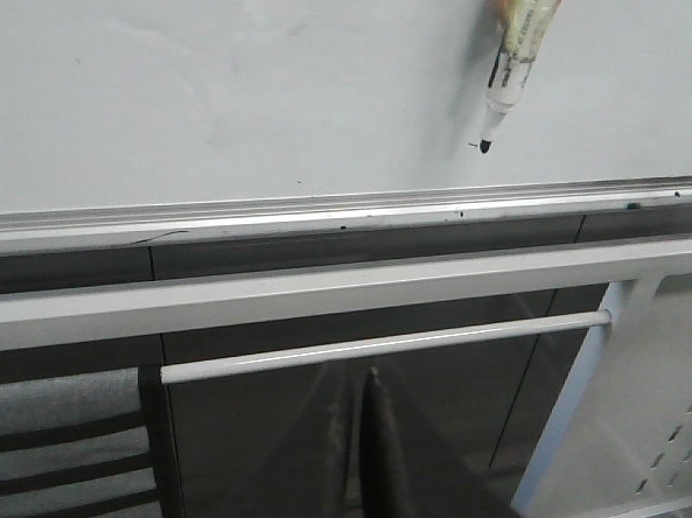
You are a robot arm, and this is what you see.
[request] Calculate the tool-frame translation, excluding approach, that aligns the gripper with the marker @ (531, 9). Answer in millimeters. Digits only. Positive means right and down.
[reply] 68, -76
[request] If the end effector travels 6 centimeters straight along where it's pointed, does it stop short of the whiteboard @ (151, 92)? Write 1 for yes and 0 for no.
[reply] 1
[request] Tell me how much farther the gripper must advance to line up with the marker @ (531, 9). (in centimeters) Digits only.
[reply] 14.1
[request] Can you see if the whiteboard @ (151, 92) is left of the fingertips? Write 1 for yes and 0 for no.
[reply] 1
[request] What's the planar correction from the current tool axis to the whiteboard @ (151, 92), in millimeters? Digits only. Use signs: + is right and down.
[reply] -79, -46
